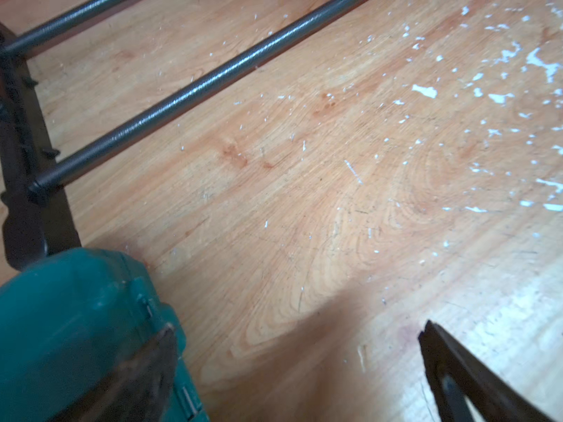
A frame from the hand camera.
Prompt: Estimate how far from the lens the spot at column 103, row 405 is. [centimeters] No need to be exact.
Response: 7

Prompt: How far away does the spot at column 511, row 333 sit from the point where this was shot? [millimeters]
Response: 130

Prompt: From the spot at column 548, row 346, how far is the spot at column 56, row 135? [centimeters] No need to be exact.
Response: 40

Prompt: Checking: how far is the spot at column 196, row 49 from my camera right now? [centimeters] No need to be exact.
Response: 24

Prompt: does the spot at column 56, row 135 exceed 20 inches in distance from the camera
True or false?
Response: False

